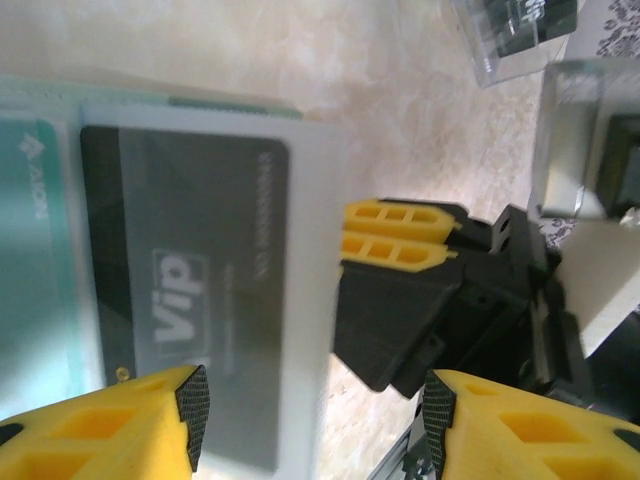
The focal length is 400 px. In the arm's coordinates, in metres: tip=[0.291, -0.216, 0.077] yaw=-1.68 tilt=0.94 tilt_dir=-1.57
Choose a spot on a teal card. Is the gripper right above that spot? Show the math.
Teal card: at (35, 230)
Where the gripper would land: (161, 305)
Gap right in the picture: about -0.031 m
Gap up in the picture: about 0.037 m
Picture right, in the arm's axes = (cos(yaw), sin(yaw)) = (cos(-1.68), sin(-1.68)) = (-0.109, -0.994)
Picture up, in the arm's axes = (-sin(yaw), cos(yaw)) = (0.994, -0.109)
Move = gap right * picture right + gap up * picture up = -0.031 * (-0.109, -0.994) + 0.037 * (0.994, -0.109) = (0.040, 0.027) m
Goal = tip + move = (0.291, -0.216) + (0.040, 0.027) = (0.331, -0.189) m
Distance to move = sqrt(0.040^2 + 0.027^2) = 0.048 m
Lined up (within 0.02 m)? 0.048 >= 0.02, so no
